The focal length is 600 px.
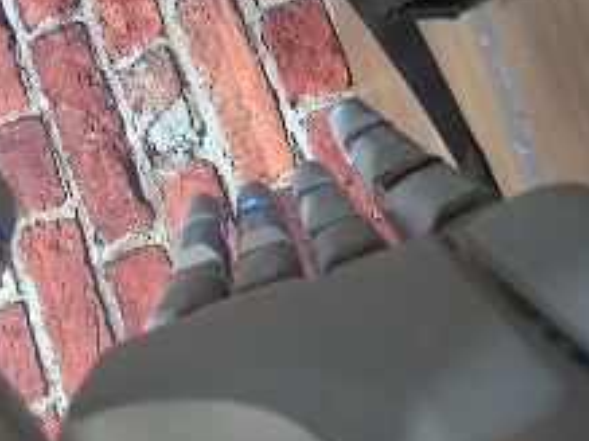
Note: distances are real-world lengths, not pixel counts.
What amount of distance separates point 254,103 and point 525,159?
0.31 meters

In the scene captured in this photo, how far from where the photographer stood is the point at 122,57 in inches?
20.83

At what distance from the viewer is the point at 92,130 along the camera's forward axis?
1.745 feet

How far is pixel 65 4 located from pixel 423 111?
0.36 m

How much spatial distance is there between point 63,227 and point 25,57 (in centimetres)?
15.4

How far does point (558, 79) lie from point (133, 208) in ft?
1.30

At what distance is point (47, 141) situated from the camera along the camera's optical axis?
52.9 centimetres

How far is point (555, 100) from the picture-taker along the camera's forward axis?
0.767 ft

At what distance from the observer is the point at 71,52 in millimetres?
524

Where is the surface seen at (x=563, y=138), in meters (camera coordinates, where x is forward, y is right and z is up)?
(0.236, 0.093, 0.029)

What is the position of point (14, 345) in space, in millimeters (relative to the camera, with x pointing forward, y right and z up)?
(535, -261, -108)

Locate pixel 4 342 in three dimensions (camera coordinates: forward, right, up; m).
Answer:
(0.534, -0.271, -0.106)

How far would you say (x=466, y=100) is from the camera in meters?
0.31

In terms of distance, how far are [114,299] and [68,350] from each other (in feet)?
0.20

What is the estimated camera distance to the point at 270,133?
0.54m

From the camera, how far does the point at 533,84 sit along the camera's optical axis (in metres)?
0.24

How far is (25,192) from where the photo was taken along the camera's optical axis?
53.0cm
